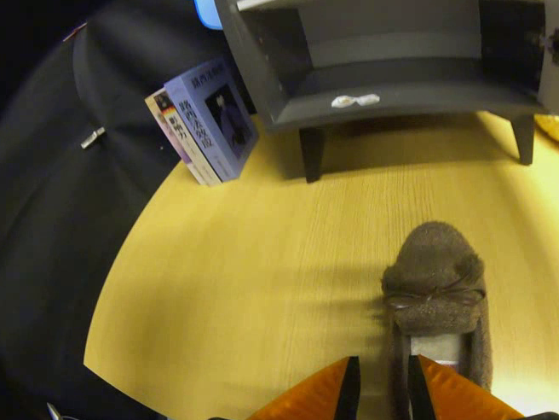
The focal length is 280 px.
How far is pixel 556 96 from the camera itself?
0.165 metres

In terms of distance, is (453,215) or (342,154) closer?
(453,215)

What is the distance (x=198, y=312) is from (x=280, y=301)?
0.123 meters

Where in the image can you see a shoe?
(435, 289)

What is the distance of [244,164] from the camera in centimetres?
58.3

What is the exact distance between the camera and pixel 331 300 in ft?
0.914

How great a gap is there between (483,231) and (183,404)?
0.436 meters

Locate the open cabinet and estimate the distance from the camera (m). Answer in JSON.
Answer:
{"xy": [383, 42], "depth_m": 0.420}

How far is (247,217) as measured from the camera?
45.2cm

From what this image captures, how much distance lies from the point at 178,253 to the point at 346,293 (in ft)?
0.994

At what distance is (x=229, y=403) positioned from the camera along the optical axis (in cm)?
23.5

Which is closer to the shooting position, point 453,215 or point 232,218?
point 453,215

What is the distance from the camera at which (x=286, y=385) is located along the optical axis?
228mm

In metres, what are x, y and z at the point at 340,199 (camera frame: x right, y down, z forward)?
(0.084, -0.018, 0.385)

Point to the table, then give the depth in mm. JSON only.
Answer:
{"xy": [237, 272], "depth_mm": 366}

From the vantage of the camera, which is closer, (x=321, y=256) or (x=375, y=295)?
(x=375, y=295)

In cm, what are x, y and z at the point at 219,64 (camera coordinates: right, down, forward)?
(-15.1, -32.9, 48.2)

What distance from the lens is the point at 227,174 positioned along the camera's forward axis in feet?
1.809

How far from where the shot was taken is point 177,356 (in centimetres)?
30.4

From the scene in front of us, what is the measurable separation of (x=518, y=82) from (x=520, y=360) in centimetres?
40.3
